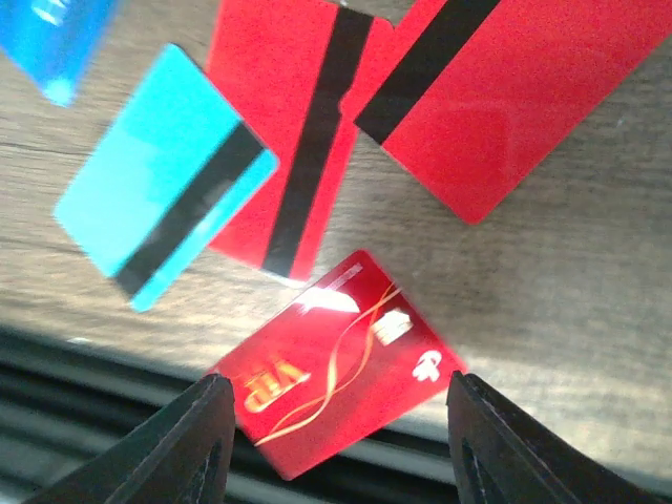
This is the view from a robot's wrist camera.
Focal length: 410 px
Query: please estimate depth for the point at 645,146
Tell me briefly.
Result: Around 0.104 m.
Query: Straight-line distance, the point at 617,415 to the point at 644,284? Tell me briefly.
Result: Around 0.041 m.
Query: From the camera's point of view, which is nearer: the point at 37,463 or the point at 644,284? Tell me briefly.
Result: Pretty sure it's the point at 644,284.
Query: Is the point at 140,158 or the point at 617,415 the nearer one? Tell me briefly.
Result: That's the point at 617,415.
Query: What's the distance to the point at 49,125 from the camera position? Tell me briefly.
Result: Looks like 0.154 m.
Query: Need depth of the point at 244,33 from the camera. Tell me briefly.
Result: It's roughly 0.125 m from the lens.
